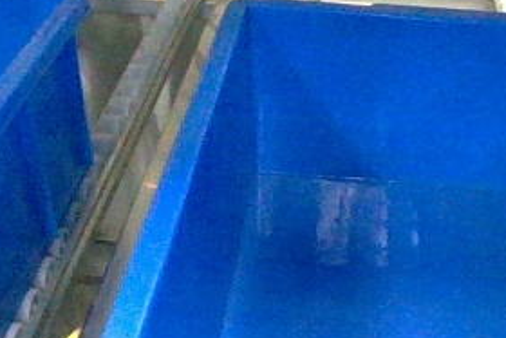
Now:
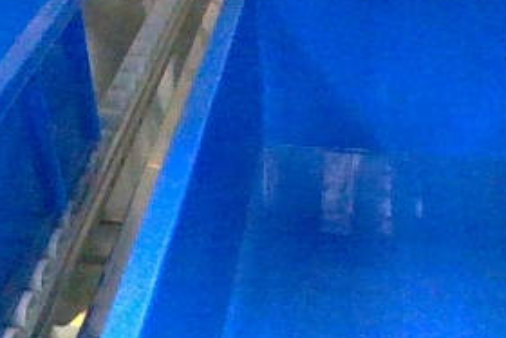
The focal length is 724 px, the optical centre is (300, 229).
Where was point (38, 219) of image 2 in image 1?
[28, 247]
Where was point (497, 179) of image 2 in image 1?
[494, 209]
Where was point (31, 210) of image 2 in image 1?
[20, 239]
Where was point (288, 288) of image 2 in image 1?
[281, 320]
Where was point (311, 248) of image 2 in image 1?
[305, 278]
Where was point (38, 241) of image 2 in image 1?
[27, 270]
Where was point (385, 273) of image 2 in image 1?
[380, 305]
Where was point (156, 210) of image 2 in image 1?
[145, 247]
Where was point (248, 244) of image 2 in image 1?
[241, 274]
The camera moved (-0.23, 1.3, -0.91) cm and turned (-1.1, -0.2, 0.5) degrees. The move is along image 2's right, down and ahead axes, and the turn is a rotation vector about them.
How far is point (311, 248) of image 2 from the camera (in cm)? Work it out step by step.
Same point in image 1: (305, 278)
Lens distortion: small
Without the rotation = (305, 278) rotated by (1.1, 0.2, -0.5) degrees = (308, 264)
Disparity in y = 264 - 248 = 16 px
Pixels from centre = 264 - 229 = 35 px
Depth = (focal length * move down - pixels from centre * move ahead) / disparity = (724 * 1.3 - 35 * (-0.91)) / 16 = (941.2 - (-31.85)) / 16 = 973.05 / 16 = 60.8 cm
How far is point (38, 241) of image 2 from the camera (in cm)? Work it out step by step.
Same point in image 1: (27, 270)
Lens distortion: small
Without the rotation = (27, 270) rotated by (1.1, 0.2, -0.5) degrees = (30, 258)
Disparity in y = 258 - 241 = 17 px
Pixels from centre = 258 - 229 = 29 px
Depth = (focal length * move down - pixels from centre * move ahead) / disparity = (724 * 1.3 - 29 * (-0.91)) / 17 = (941.2 - (-26.39)) / 17 = 967.59 / 17 = 56.9 cm
